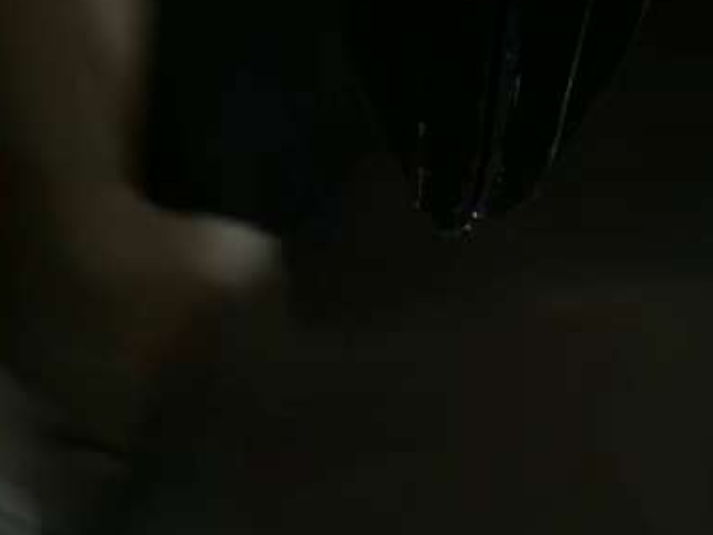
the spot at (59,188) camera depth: 79.5 centimeters.
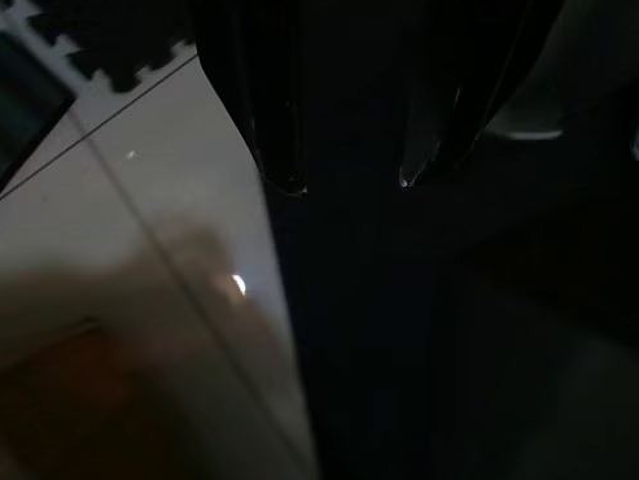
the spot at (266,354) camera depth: 62.1 centimeters.
